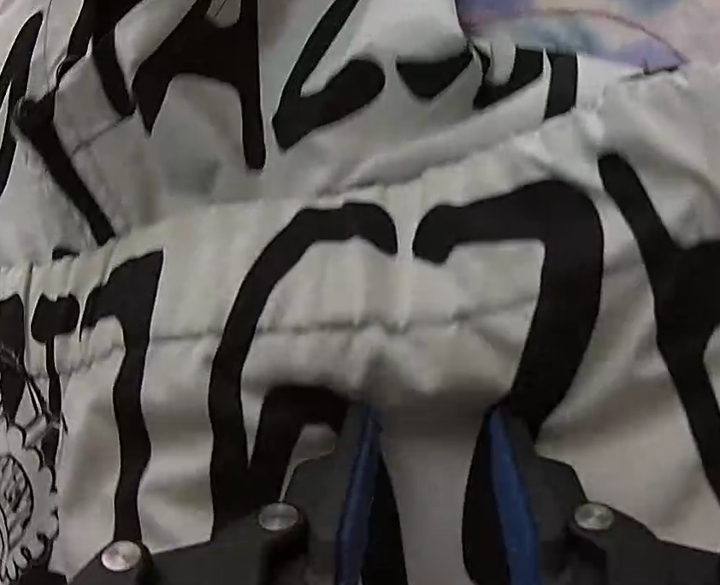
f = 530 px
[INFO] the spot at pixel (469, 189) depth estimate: 12 cm
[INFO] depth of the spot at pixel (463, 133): 13 cm
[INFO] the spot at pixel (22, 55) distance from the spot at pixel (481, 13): 23 cm
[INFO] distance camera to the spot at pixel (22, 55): 21 cm
